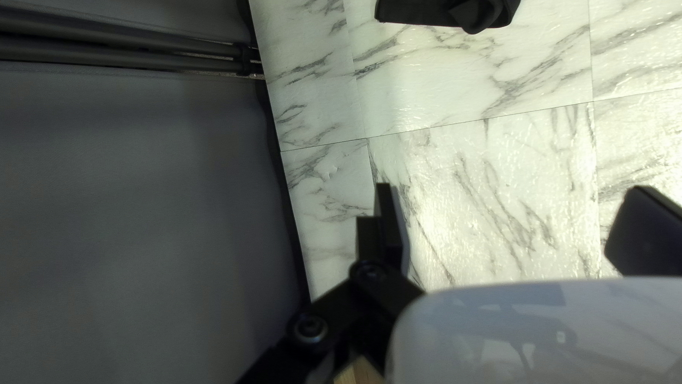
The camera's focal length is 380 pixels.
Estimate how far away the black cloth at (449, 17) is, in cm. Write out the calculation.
Real size ~ 18.2 cm
Edges: (375, 17), (512, 17)
Size in pixels = 512 - 375 = 137 px
Depth = focal length * real size / size in pixels = 380 * 18.2 / 137 = 50.5 cm
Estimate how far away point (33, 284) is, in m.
0.33
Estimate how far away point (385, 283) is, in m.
0.10
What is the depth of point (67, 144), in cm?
37.1
